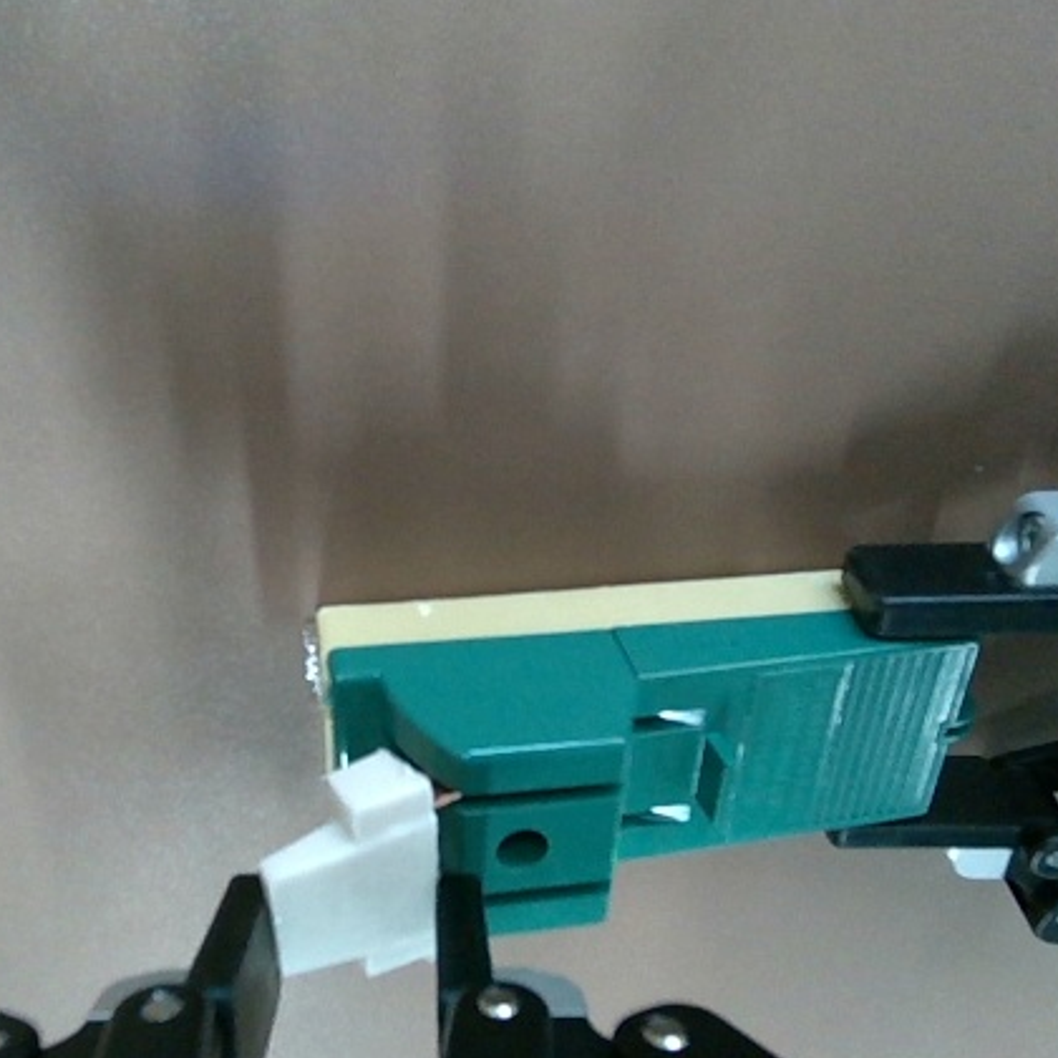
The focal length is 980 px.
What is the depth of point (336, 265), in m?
0.151
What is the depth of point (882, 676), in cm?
17.2
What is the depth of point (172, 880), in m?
0.204
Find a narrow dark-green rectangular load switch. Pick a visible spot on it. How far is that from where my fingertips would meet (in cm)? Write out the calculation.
Where the fingertips would meet: pixel (352, 943), depth: about 16.4 cm
Narrow dark-green rectangular load switch: pixel (598, 729), depth: about 15.2 cm
Ahead = object depth - fingertip depth = 15.2 - 16.4 = -1.2 cm
Right of the fingertips: about 3.9 cm
Down from the fingertips: about -3.8 cm
Straight-line distance = sqrt(ahead^2 + right^2 + down^2) = sqrt((-1.2)^2 + 3.9^2 + (-3.8)^2) = 5.6 cm
